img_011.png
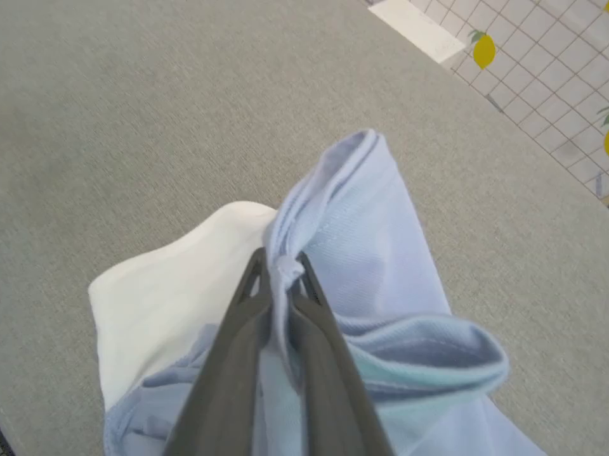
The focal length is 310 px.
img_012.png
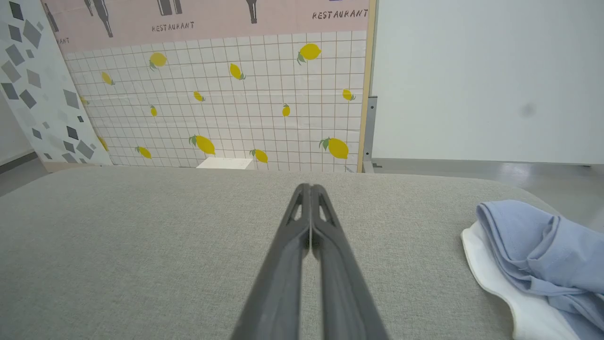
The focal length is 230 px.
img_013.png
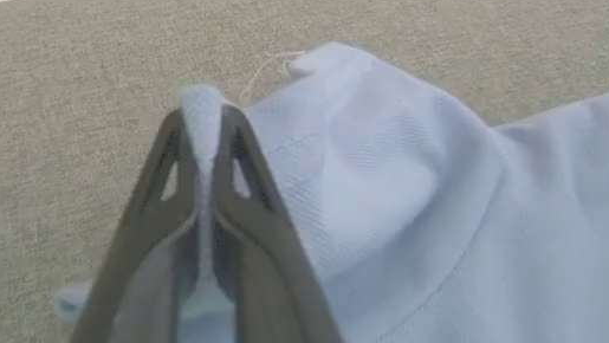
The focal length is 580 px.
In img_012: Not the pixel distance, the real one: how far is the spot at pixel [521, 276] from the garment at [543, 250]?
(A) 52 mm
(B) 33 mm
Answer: B
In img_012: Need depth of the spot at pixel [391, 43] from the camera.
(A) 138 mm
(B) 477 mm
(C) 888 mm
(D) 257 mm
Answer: C
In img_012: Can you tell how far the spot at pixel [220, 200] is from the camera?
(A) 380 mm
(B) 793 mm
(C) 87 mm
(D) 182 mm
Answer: A
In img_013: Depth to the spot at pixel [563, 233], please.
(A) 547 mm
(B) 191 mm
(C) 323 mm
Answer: B
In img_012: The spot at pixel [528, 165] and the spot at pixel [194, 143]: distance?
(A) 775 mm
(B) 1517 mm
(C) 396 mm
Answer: B
